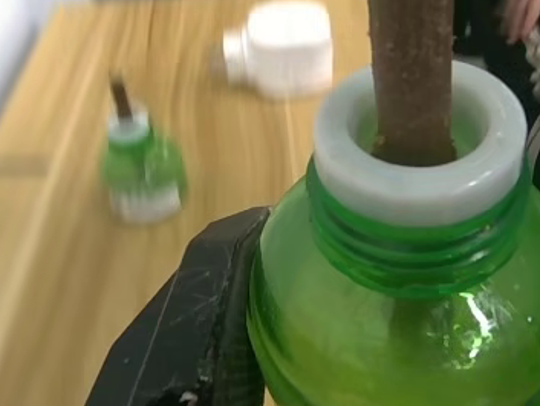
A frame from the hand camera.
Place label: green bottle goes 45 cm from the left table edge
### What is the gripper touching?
The black gripper finger is against a green bottle with a brown stick in its neck.

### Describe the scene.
A green bottle with a white collar and a brown stick is close to the camera, beside a black gripper finger. Behind it, a similar green bottle and a white plastic object sit on a light wooden table. The background is blurry, and part of a person's hand shows at the upper right.

### Report the point-to-point distance between the spot at (175, 193) and the spot at (308, 236). (in mm)
268 mm

### Distance between the white mosquito repellent heater at pixel (280, 48) and the green liquid bottle at pixel (413, 340) please
(in mm)
332 mm

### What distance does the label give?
The label gives 45 cm.

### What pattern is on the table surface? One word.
Woodgrain

